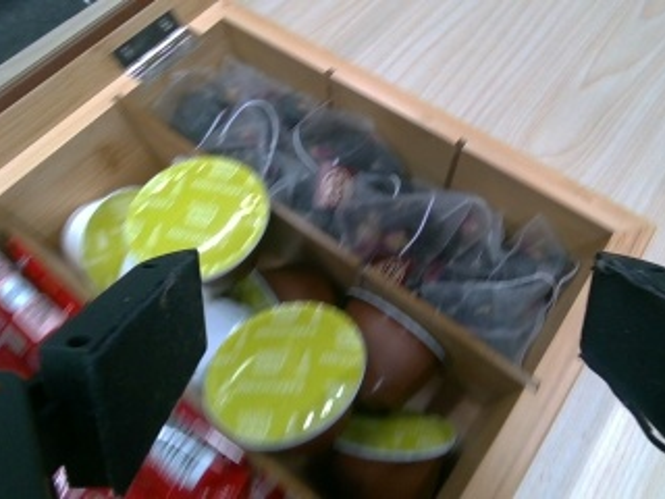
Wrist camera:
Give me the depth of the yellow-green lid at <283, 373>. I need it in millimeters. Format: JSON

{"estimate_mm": 145}

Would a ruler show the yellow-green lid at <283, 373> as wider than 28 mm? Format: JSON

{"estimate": true}

